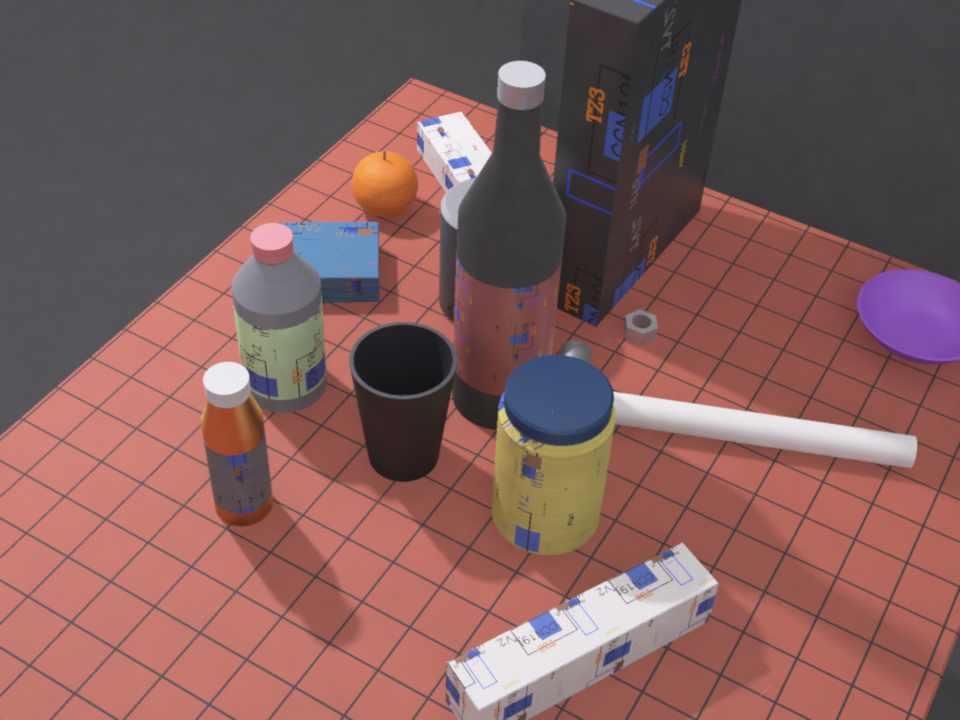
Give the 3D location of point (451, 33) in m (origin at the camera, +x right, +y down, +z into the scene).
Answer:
(-0.058, -0.659, 2.678)

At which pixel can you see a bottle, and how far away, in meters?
(280, 323), 0.971 meters

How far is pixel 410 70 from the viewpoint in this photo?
101.57 inches

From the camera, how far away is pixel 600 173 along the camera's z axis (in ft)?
3.326

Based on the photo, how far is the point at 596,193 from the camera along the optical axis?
1029 millimetres

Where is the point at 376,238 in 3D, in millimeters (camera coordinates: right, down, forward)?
(-89, -105, 1146)

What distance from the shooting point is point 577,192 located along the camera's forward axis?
1.039m

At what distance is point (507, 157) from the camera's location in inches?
34.52

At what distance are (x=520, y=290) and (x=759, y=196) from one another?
2.351 feet

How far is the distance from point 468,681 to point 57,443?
389 millimetres

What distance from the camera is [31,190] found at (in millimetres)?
2280

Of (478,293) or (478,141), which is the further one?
(478,141)

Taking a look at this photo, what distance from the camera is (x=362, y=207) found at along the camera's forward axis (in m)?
1.195

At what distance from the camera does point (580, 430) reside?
0.860m

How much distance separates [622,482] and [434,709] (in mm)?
238

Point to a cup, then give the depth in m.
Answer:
(403, 420), 0.934 m

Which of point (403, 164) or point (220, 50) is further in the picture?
point (220, 50)

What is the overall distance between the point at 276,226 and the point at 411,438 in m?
0.182
